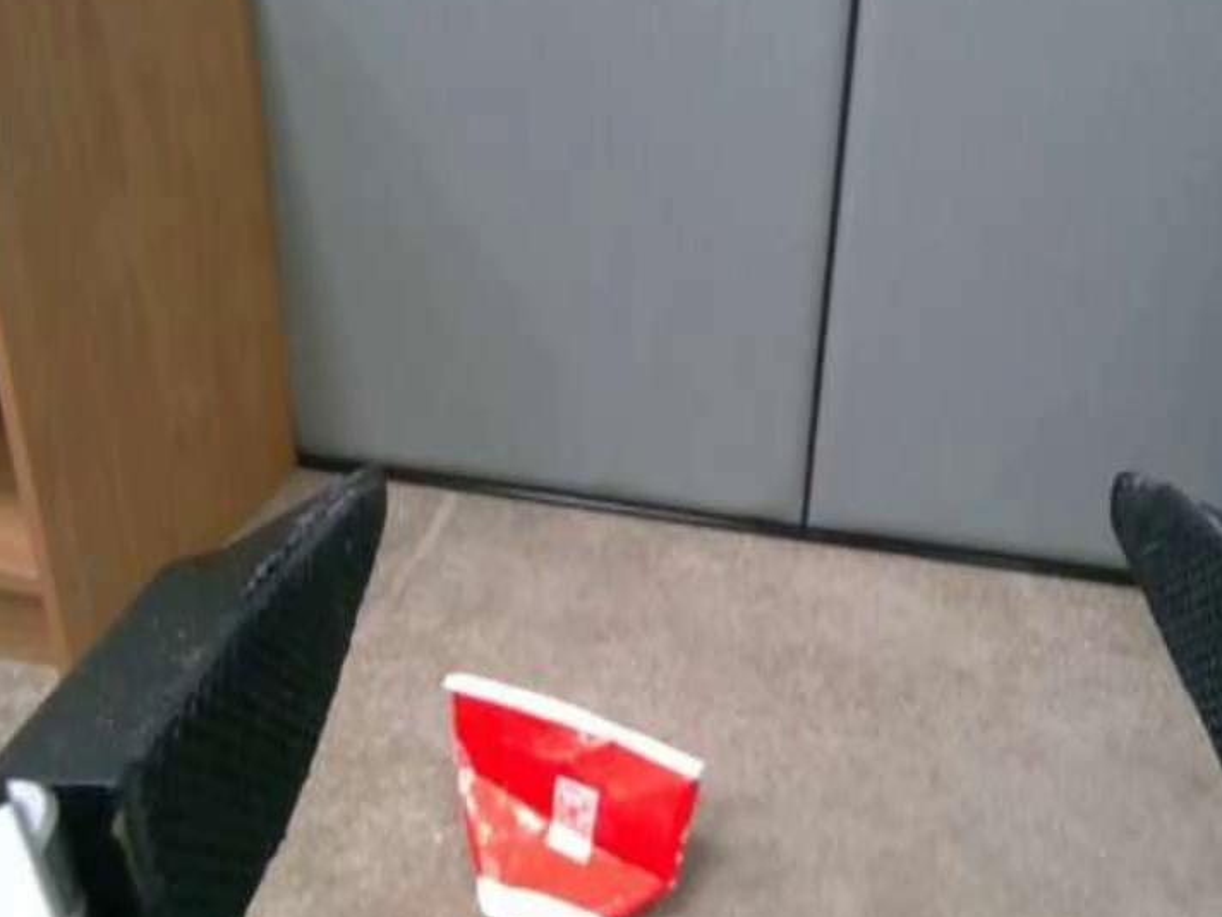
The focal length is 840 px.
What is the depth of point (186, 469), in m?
0.743
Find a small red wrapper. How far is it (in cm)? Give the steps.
Pixel: (579, 804)
Opposite edges: (460, 797), (680, 863)
Span in pixels = sqrt((680 - 460)^2 + (863 - 797)^2) = 230 px
Physical span ≈ 14.0 cm
Distance = focal length * physical span / span in pixels = 840 * 14.0 / 230 = 51.1 cm
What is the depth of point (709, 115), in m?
0.756
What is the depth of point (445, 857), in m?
0.536
